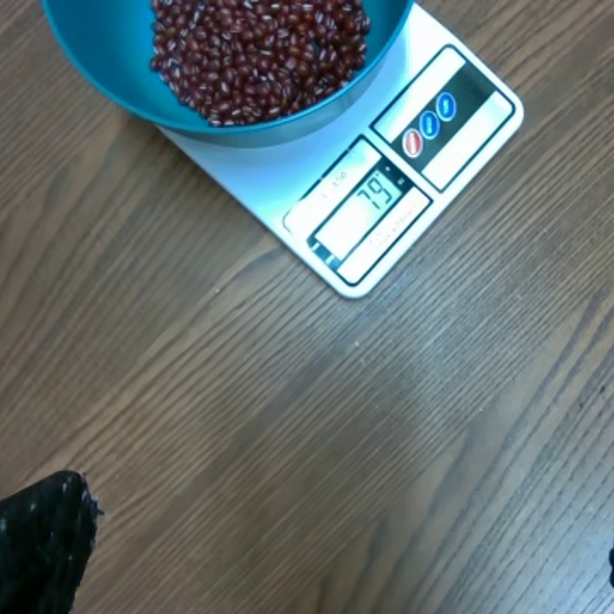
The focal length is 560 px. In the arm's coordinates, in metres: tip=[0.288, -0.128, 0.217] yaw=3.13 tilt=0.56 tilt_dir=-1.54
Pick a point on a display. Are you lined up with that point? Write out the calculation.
Display: at (370, 193)
Spot straight below the gripper: (371, 408)
Error right in the image ≈ -0.001 m
Error up in the image ≈ 0.120 m
Image right, in the arm's axes = (cos(yaw), sin(yaw)) = (cos(3.13), sin(3.13)) = (-1.000, 0.012)
Image up, in the arm's axes = (-sin(yaw), cos(yaw)) = (-0.012, -1.000)
Move = error right * image right + error up * image up = -0.001 * (-1.000, 0.012) + 0.120 * (-0.012, -1.000) = (0.000, -0.120) m
New position = tip + move = (0.288, -0.128) + (0.000, -0.120) = (0.288, -0.248) m
Length of the move = sqrt(0.000^2 + (-0.120)^2) = 0.120 m
Lined up (within 0.02 m)? 0.120 >= 0.02, so no
